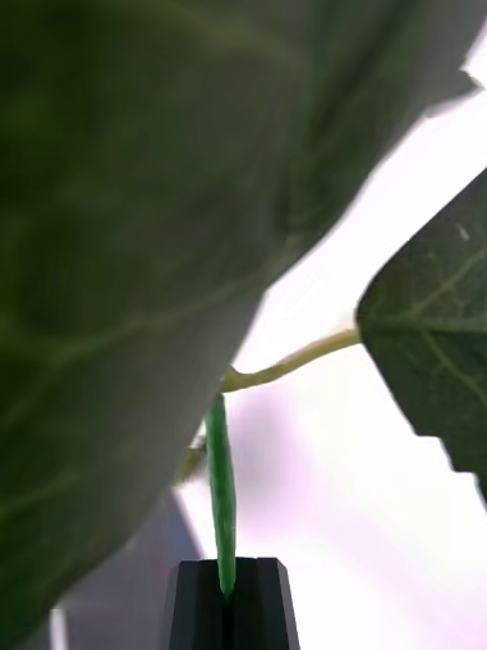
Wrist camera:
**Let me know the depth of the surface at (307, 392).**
53.9 cm

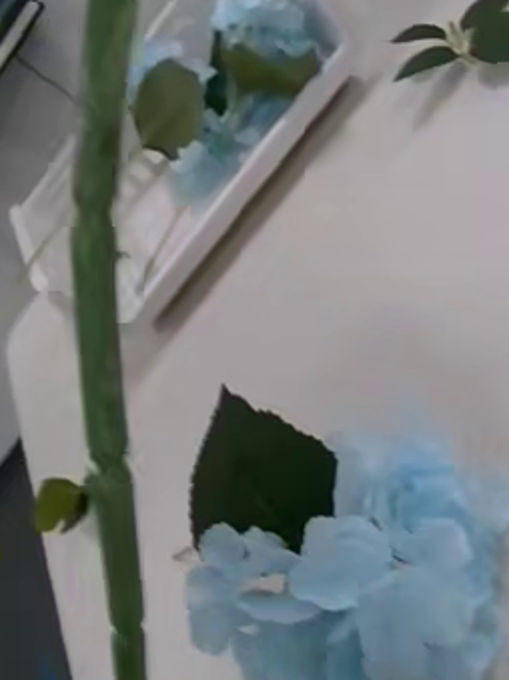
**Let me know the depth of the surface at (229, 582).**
35.5 cm

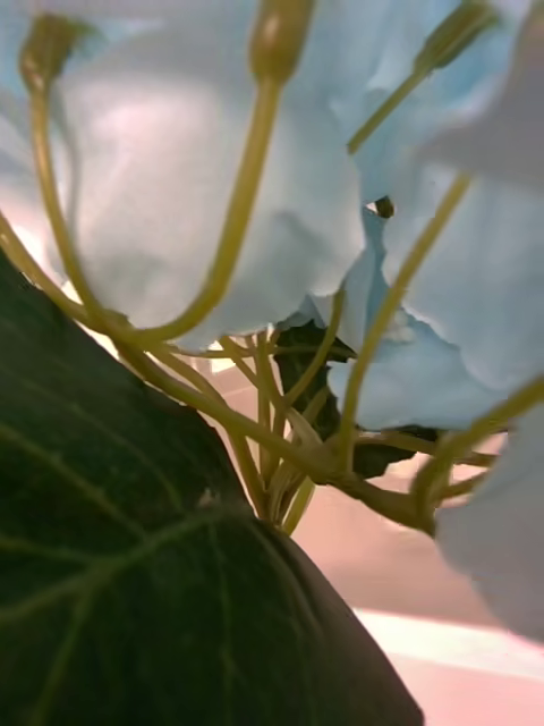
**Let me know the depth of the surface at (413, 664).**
24.9 cm

